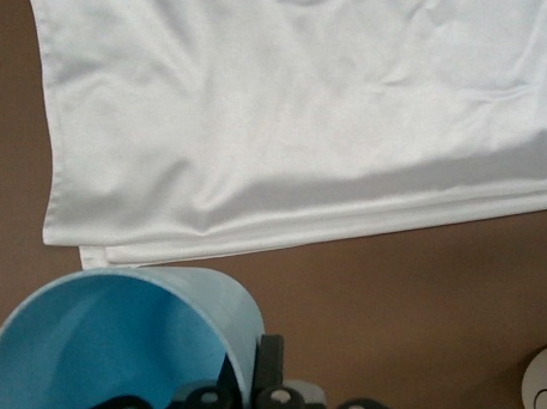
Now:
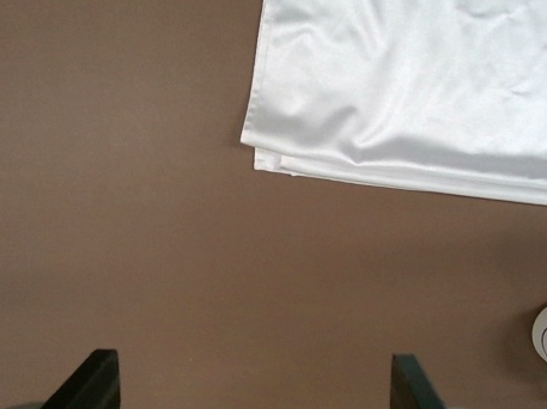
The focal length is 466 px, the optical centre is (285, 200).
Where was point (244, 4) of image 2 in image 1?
[20, 72]
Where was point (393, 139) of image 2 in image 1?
[246, 187]
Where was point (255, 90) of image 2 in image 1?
[57, 173]
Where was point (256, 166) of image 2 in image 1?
[86, 268]
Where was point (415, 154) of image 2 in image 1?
[281, 200]
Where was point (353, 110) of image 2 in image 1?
[184, 164]
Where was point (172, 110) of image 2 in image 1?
out of view
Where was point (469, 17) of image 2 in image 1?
[299, 8]
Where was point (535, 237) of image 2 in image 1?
[479, 266]
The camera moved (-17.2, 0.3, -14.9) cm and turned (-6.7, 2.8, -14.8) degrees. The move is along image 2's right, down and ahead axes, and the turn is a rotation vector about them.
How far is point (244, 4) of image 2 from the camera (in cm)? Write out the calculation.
Same point in image 1: (20, 72)
Lens distortion: small
Without the rotation = (20, 72) rotated by (6.7, -2.8, 14.8) degrees = (28, -66)
Parallax in x = 28 - 244 = -216 px
Pixels from centre = 28 - 285 = -257 px
Depth = (focal length * move right - pixels from centre * move ahead) / parallax = (466 * (-17.2) - (-257) * (-14.9)) / (-216) = (-8015.2 - 3829.3) / (-216) = -11844.5 / (-216) = 54.8 cm
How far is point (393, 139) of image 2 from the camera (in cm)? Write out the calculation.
Same point in image 1: (246, 187)
Lens distortion: small
Without the rotation = (246, 187) rotated by (6.7, -2.8, 14.8) degrees = (234, 120)
Parallax in x = 234 - 393 = -159 px
Pixels from centre = 234 - 285 = -51 px
Depth = (focal length * move right - pixels from centre * move ahead) / parallax = (466 * (-17.2) - (-51) * (-14.9)) / (-159) = (-8015.2 - 759.9) / (-159) = -8775.1 / (-159) = 55.2 cm
